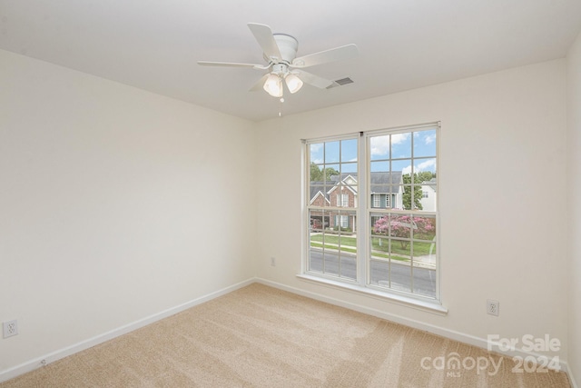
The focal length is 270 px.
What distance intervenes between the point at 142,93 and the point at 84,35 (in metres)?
1.02

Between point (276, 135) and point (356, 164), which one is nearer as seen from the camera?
point (356, 164)

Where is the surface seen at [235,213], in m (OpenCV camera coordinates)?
(-0.82, 0.28, 4.04)

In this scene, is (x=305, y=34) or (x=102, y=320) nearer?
(x=305, y=34)

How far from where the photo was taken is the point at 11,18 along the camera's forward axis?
173cm

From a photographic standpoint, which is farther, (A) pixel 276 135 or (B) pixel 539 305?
(A) pixel 276 135

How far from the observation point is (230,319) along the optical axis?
3.09m

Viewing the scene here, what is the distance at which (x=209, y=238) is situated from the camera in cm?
367

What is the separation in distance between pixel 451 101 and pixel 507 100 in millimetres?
438

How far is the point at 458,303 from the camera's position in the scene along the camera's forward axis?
2.67 metres

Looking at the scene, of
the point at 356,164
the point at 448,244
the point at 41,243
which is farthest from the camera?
the point at 356,164

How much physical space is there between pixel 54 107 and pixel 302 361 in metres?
3.07

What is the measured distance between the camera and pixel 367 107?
3.22 m

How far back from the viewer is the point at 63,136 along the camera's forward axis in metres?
2.39

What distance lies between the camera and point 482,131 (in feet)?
8.35

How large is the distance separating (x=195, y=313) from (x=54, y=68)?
2815mm

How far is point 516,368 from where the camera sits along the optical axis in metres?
2.24

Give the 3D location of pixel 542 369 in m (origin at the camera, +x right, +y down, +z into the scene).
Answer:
(2.08, 1.44, 2.23)

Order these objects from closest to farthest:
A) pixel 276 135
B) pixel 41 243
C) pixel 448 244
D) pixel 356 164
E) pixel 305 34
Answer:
pixel 305 34, pixel 41 243, pixel 448 244, pixel 356 164, pixel 276 135

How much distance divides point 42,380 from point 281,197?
9.80 ft

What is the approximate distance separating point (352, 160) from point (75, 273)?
124 inches

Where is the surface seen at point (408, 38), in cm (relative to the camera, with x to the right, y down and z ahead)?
(84, -111, 194)

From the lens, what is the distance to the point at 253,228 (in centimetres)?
434
